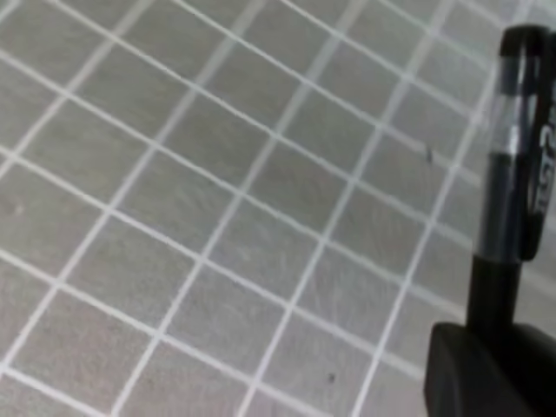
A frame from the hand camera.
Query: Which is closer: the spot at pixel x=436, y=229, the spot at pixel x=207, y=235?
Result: The spot at pixel x=207, y=235.
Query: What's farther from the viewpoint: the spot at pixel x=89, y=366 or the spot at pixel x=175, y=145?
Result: The spot at pixel x=175, y=145.
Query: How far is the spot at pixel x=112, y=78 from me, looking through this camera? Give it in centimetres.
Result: 27.0 cm.
